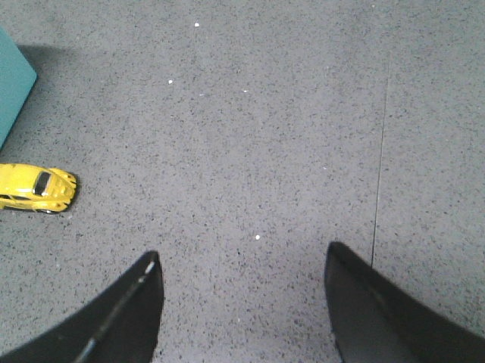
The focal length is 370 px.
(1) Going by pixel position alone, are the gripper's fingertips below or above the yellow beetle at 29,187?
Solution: The gripper's fingertips appear below the yellow beetle at 29,187 in the image.
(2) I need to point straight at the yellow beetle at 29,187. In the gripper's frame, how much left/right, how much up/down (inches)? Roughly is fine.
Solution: To line the gripper up with the yellow beetle at 29,187 in its own frame, it should move 8 inches to the left and 3 inches down.
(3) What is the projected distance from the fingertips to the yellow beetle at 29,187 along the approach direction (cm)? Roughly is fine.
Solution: Ignoring sideways offset, the yellow beetle at 29,187 is ahead of the fingertips along the gripper's pointing direction by 24 centimeters.
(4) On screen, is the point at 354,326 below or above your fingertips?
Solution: In the image, the point at 354,326 is below the fingertips.
